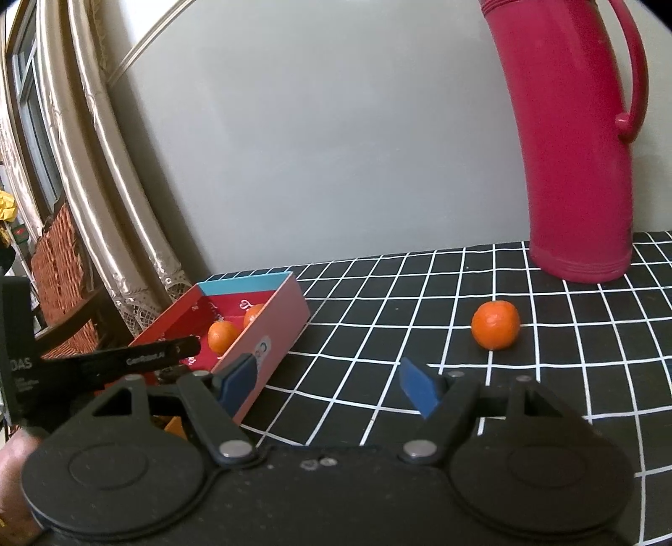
What distance separates the spot at (361, 147) from the camera?
A: 40 centimeters
B: 19 centimeters
A: 40 centimeters
Could you figure out which of the spot at (481, 293) and the loose orange at (496, 324) is farther away?
A: the spot at (481, 293)
B: the loose orange at (496, 324)
A: the spot at (481, 293)
So how far away from us is the spot at (214, 147) in this picture?
A: 50 centimeters
B: 99 centimeters
C: 25 centimeters
D: 13 centimeters
A: 50 centimeters
Determine whether the spot at (262, 438) is located at a distance greater than 15 centimeters from the camera.
A: No
B: Yes
B: Yes
